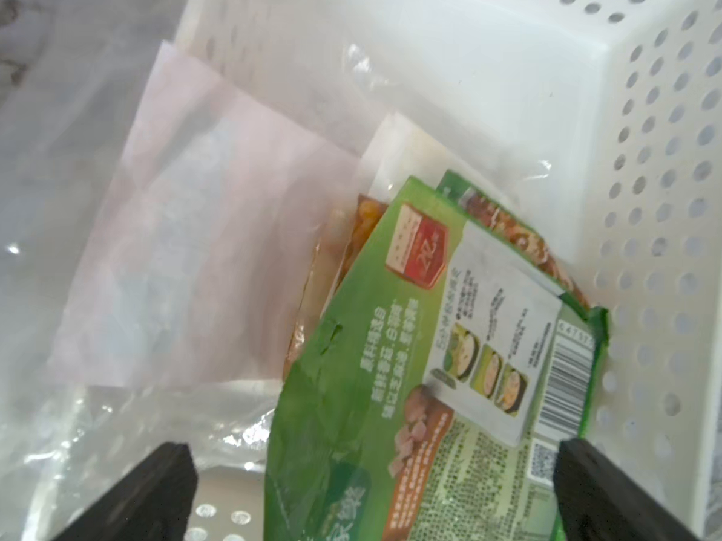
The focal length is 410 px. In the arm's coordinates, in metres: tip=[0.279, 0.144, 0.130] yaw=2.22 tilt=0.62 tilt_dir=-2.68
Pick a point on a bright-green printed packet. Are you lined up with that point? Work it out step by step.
Bright-green printed packet: at (431, 403)
Spot straight below the gripper: (364, 419)
Gap right in the picture ≈ 0.024 m
Gap up in the picture ≈ 0.002 m
Picture right, in the arm's axes = (cos(yaw), sin(yaw)) = (cos(2.22), sin(2.22)) = (-0.605, 0.797)
Picture up, in the arm's axes = (-sin(yaw), cos(yaw)) = (-0.797, -0.605)
Move = gap right × picture right + gap up × picture up = 0.024 × (-0.605, 0.797) + 0.002 × (-0.797, -0.605) = (-0.016, 0.018) m
New position = tip + move = (0.279, 0.144) + (-0.016, 0.018) = (0.263, 0.162) m
Distance to move = √((-0.016)² + 0.018²) = 0.024 m
Lined up (within 0.02 m)? 0.024 ≥ 0.02, so no
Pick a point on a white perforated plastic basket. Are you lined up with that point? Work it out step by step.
White perforated plastic basket: at (684, 121)
Spot straight below the gripper: (364, 419)
Gap right in the picture ≈ 0.146 m
Gap up in the picture ≈ 0.110 m
Picture right, in the arm's axes = (cos(yaw), sin(yaw)) = (cos(2.22), sin(2.22)) = (-0.605, 0.797)
Picture up, in the arm's axes = (-sin(yaw), cos(yaw)) = (-0.797, -0.605)
Move = gap right × picture right + gap up × picture up = 0.146 × (-0.605, 0.797) + 0.110 × (-0.797, -0.605) = (-0.176, 0.050) m
New position = tip + move = (0.279, 0.144) + (-0.176, 0.050) = (0.103, 0.194) m
Distance to move = √((-0.176)² + 0.050²) = 0.183 m
Lined up (within 0.02 m)? 0.183 ≥ 0.02, so no
